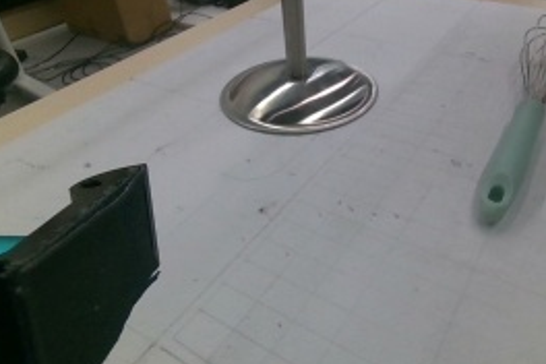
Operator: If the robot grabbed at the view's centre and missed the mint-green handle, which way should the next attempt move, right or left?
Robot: Right.
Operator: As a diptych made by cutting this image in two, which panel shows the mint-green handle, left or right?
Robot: Right.
